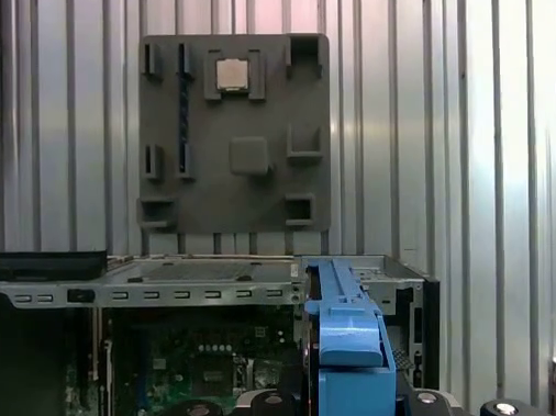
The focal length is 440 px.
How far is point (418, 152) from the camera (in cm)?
49.3
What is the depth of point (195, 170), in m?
0.475
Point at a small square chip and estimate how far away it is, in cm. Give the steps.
Pixel: (232, 75)
Opposite edges: (232, 58), (232, 91)
Apparent size = 91 - 58 = 33 px
True size ≈ 3.5 cm
Distance from the camera = focal length * true size / apparent size = 440 * 3.5 / 33 = 46.7 cm
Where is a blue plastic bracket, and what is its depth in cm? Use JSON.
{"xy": [347, 340], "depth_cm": 12.3}
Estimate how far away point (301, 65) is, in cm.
47.8
